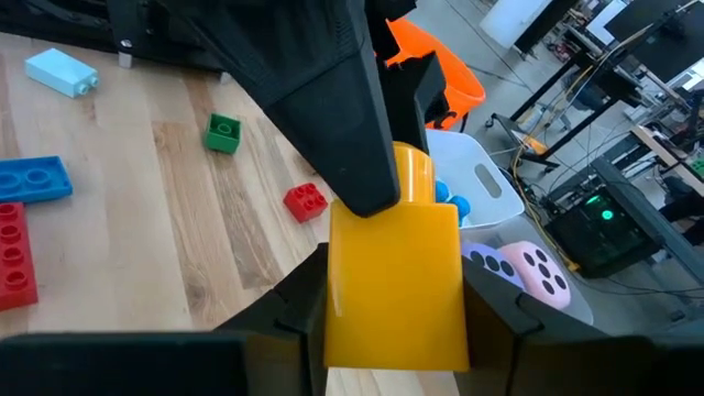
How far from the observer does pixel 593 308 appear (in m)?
2.347

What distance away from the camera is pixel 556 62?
15.684 feet

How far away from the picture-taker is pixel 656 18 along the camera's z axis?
96.74 inches

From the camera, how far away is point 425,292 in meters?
0.080

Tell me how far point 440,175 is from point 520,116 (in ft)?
11.262

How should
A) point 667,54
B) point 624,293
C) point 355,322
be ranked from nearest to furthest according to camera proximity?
point 355,322
point 667,54
point 624,293

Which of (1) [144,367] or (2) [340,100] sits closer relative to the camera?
(1) [144,367]

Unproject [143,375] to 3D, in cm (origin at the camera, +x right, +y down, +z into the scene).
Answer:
(-2.1, 1.8, 3.6)

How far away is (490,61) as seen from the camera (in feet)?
15.481

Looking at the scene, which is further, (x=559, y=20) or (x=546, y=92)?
(x=559, y=20)

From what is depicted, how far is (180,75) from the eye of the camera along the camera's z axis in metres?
0.412

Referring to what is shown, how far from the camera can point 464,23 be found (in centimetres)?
519.1

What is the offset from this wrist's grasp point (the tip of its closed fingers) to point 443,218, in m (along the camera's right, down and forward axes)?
(0.011, -0.014, -0.024)

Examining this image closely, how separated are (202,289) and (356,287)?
233 mm

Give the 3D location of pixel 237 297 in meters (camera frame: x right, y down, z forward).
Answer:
(-0.092, 0.078, 0.286)

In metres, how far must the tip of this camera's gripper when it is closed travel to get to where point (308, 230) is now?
0.264

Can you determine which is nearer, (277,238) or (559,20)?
(277,238)

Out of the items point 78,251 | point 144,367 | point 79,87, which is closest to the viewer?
point 144,367

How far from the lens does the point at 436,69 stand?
0.151 meters

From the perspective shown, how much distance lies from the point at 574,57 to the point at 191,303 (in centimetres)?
350.4

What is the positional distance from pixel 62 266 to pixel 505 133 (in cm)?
374.4

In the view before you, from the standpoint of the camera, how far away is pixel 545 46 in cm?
512.6

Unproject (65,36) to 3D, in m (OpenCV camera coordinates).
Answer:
(-0.281, -0.159, 0.348)

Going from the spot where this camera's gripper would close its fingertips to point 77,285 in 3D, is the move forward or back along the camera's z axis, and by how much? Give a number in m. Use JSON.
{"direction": "forward", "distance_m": 0.127}

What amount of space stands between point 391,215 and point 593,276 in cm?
305.1

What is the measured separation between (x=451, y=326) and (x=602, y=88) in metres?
3.445

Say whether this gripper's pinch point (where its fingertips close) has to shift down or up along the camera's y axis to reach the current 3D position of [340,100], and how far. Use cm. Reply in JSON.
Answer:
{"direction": "up", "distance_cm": 4.1}
